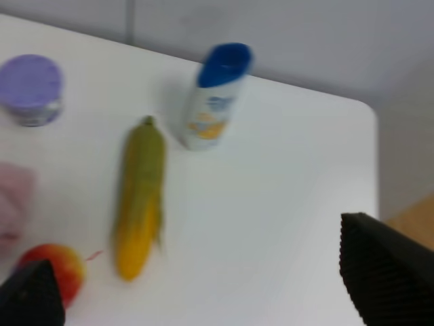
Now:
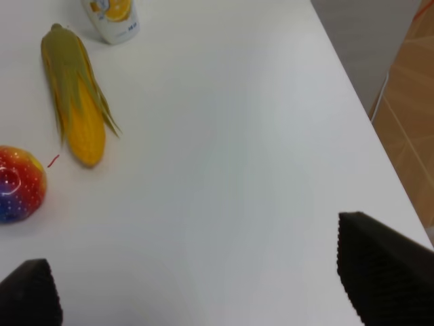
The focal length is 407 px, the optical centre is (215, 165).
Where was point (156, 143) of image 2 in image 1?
[193, 279]
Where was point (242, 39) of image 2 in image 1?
[308, 193]
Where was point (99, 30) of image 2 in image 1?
[184, 138]
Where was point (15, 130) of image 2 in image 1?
[72, 206]
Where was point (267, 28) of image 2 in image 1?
[335, 192]
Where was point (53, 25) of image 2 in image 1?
[147, 119]
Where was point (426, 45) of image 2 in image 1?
out of view
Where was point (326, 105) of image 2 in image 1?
hidden
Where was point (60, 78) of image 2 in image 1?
[134, 186]
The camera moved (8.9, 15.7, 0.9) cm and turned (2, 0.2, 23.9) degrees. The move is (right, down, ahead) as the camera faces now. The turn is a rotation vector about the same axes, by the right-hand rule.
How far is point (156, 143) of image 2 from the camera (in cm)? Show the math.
Match in image 1: (193, 279)
Lens distortion: small
Without the rotation = (193, 279) rotated by (-2, -0.2, -23.9) degrees = (243, 294)
Parallax in y = 294 − 143 = 151 px
Pixels from centre = 294 − 165 = 129 px
Depth = (focal length × move down − pixels from centre × move ahead) / parallax = (407 × 15.7 − 129 × 0.9) / 151 = (6389.9 − 116.1) / 151 = 6273.8 / 151 = 41.5 cm
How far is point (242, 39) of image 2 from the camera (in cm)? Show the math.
Match in image 1: (308, 193)
Lens distortion: small
Without the rotation = (308, 193) rotated by (-2, -0.2, -23.9) degrees = (313, 167)
Parallax in y = 167 − 39 = 128 px
Pixels from centre = 167 − 165 = 2 px
Depth = (focal length × move down − pixels from centre × move ahead) / parallax = (407 × 15.7 − 2 × 0.9) / 128 = (6389.9 − 1.8) / 128 = 6388.1 / 128 = 49.9 cm
